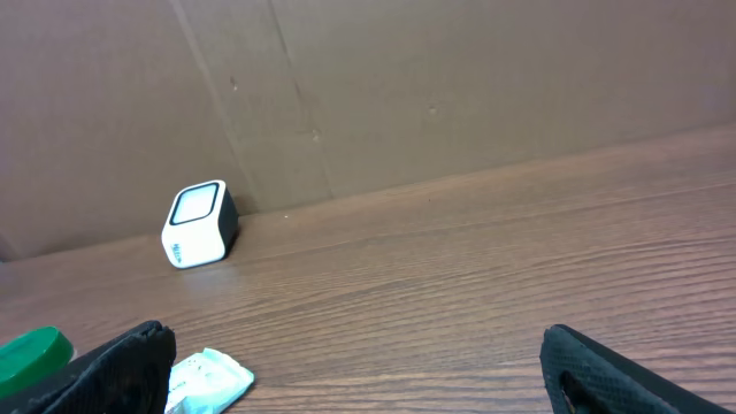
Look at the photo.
Prompt: In the end effector frame, what up/down move lines me up with the green round lid? Use cm. Round it.
Response: down 17

Prompt: Give the horizontal offset in the image from the fingertips to the green round lid. Use cm. Round it.
Response: left 28

Prompt: What is the forward (approach-axis) distance from the jaw tips to the green round lid? Use cm. Round it. Just the number.
Response: 16

